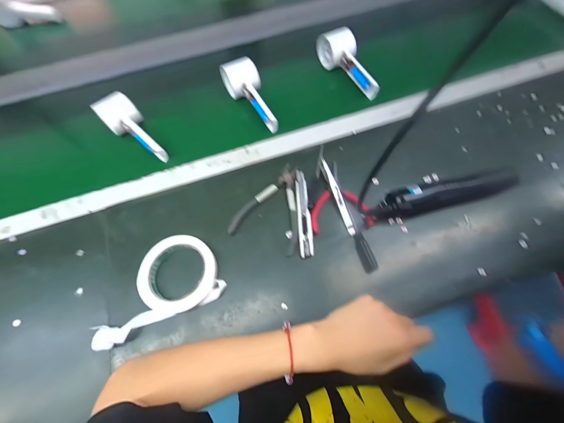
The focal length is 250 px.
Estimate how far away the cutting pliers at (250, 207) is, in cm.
39.5
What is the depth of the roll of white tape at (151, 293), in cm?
35.2
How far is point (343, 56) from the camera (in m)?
0.49
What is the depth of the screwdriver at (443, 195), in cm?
38.2
